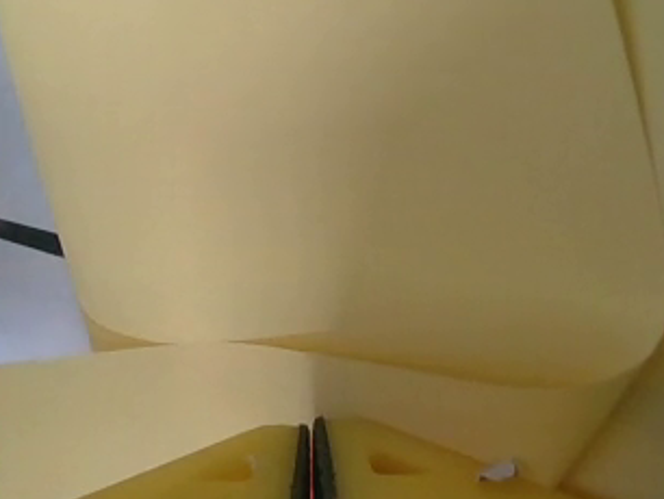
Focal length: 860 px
What distance is the surface at x=432, y=432 from the camera at? -> 0.087 m.
Less than 0.13 m from the camera: is that where the surface at x=402, y=385 is? -> Yep.
Depth of the surface at x=170, y=484 from the viewer? -> 0.077 m.
In three-dimensional space, how far apart are the surface at x=372, y=291 and the surface at x=267, y=183? -> 0.017 m.
How far is the surface at x=610, y=192 from me, looking through this camera? -> 0.066 m.
Please report the distance between the lens and the surface at x=267, y=183. -> 0.094 m.
How far is the surface at x=170, y=484 from the surface at x=610, y=192? -> 0.045 m.
Would the surface at x=372, y=291 be more than 0.2 m from the camera in this shot? -> Nope.
